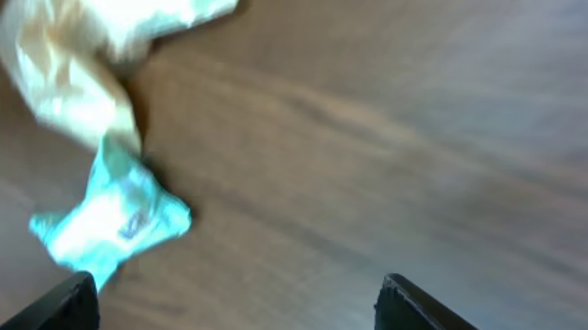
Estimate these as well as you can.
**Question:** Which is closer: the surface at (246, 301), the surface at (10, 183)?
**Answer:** The surface at (246, 301).

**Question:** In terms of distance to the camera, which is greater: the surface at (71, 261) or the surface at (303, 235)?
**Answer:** The surface at (71, 261).

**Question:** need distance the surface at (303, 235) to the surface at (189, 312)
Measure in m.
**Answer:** 0.108 metres.

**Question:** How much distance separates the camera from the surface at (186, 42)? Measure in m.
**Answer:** 0.276 metres.

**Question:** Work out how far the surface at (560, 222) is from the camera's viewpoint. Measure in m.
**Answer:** 0.193 metres.

